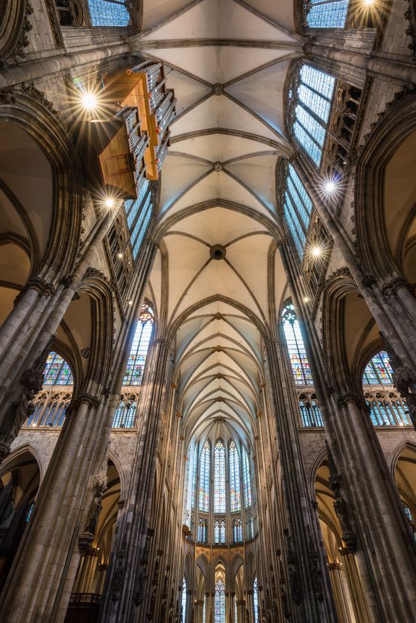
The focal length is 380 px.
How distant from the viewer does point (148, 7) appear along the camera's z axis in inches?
538

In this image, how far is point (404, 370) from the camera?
648cm

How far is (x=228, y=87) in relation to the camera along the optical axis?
16323 millimetres

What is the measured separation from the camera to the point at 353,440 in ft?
30.9

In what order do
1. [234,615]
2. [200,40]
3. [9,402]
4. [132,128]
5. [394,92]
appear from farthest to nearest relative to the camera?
[234,615] → [200,40] → [132,128] → [394,92] → [9,402]

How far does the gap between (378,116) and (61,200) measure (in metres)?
7.86

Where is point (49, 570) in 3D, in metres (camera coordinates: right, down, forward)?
(-3.14, 5.16, 7.32)

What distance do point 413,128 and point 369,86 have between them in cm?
191

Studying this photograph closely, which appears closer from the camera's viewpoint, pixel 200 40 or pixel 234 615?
pixel 200 40

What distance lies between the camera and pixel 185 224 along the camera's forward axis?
21165mm

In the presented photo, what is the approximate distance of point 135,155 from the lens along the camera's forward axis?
10301 mm

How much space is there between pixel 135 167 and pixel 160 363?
39.8 ft

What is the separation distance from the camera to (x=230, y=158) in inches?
742

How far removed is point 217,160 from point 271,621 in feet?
78.0

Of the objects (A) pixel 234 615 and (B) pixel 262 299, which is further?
(A) pixel 234 615

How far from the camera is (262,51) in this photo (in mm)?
14589

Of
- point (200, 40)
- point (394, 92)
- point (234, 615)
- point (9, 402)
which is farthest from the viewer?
point (234, 615)

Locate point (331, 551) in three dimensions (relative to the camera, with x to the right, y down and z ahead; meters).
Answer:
(7.97, 15.55, 23.36)

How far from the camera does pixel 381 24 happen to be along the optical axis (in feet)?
27.2

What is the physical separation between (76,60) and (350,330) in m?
10.6

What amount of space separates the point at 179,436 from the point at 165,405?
7.43 m

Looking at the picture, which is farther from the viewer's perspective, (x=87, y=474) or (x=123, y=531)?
(x=123, y=531)

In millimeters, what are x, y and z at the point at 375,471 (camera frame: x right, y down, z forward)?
(3827, 3667, 8318)
